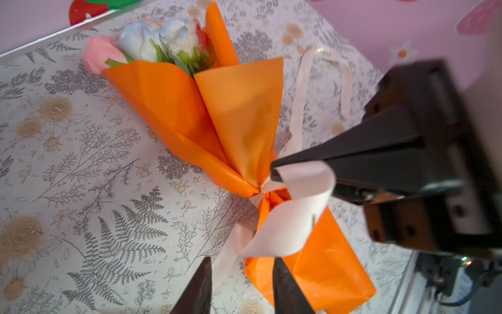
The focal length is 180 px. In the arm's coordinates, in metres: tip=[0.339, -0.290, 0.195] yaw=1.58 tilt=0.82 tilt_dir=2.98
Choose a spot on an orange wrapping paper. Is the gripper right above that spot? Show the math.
Orange wrapping paper: pixel (213, 117)
Going straight down, the gripper lands at: (219, 243)
Offset right in the image ≈ -0.020 m
Offset up in the image ≈ 0.145 m
Image right, in the arm's axes = (cos(yaw), sin(yaw)) = (cos(1.58), sin(1.58)) = (-0.009, 1.000)
Image up, in the arm's axes = (-sin(yaw), cos(yaw)) = (-1.000, -0.009)
Move = offset right × image right + offset up × image up = -0.020 × (-0.009, 1.000) + 0.145 × (-1.000, -0.009) = (-0.145, -0.021) m
Target = tip + move = (0.339, -0.290) + (-0.145, -0.021) = (0.194, -0.311) m
Length of the move = √((-0.145)² + (-0.021)²) = 0.147 m
Lined up (within 0.02 m)? 0.147 ≥ 0.02, so no
